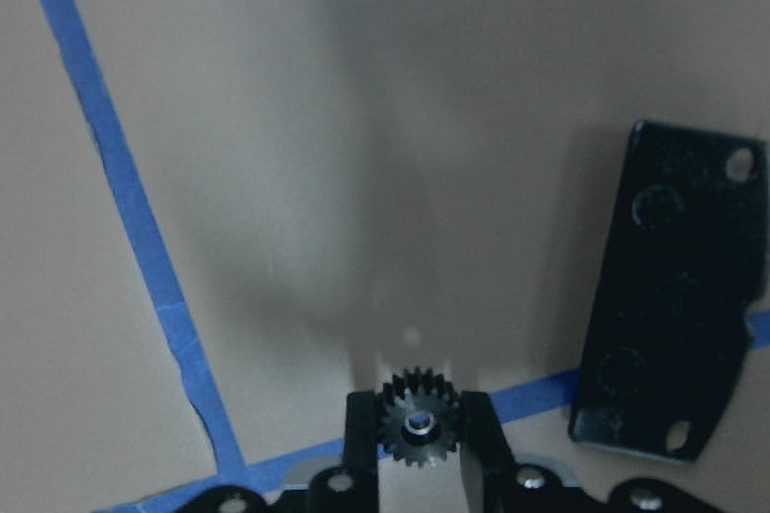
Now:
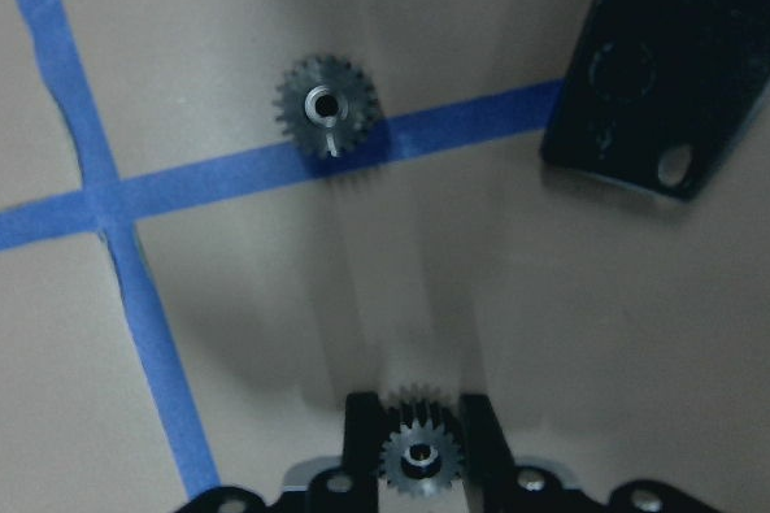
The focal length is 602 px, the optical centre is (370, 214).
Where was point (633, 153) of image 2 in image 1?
[641, 431]
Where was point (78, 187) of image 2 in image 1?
[214, 473]
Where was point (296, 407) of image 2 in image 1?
out of view
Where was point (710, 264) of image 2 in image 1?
[724, 503]
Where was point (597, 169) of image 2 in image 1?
[615, 444]
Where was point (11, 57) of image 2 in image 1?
[164, 383]
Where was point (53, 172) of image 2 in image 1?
[196, 463]
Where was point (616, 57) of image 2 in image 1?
[616, 363]
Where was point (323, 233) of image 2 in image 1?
[404, 497]
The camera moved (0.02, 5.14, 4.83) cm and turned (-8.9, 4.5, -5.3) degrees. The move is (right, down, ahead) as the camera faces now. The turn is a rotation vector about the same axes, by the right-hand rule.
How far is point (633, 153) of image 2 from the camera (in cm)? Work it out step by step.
In image 1: (641, 431)
Lens distortion: small
Without the rotation = (641, 431) rotated by (8.9, -4.5, 5.3) degrees = (560, 345)
Disparity in y = 345 - 153 = 192 px
Pixels from centre = 345 - 214 = 131 px
Depth = (focal length × move down - pixels from centre × move ahead) / disparity = (602 × 5.14 - 131 × 4.83) / 192 = (3094.28 - 632.73) / 192 = 2461.55 / 192 = 12.8 cm
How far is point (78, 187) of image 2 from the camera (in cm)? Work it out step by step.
In image 1: (214, 473)
Lens distortion: small
Without the rotation = (214, 473) rotated by (8.9, -4.5, 5.3) degrees = (153, 356)
Disparity in y = 356 - 187 = 169 px
Pixels from centre = 356 - 214 = 142 px
Depth = (focal length × move down - pixels from centre × move ahead) / disparity = (602 × 5.14 - 142 × 4.83) / 169 = (3094.28 - 685.86) / 169 = 2408.42 / 169 = 14.3 cm
